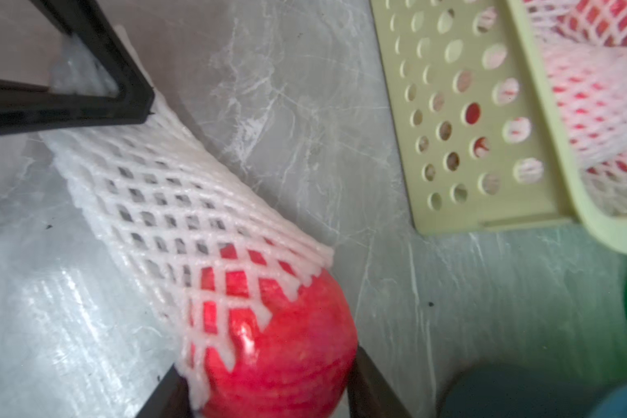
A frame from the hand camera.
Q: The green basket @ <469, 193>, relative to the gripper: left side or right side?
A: right
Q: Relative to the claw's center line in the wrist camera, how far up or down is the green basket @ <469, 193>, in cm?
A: up by 3.7
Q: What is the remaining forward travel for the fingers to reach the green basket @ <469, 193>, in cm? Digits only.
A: 5.2
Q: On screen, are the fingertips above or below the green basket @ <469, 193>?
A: below
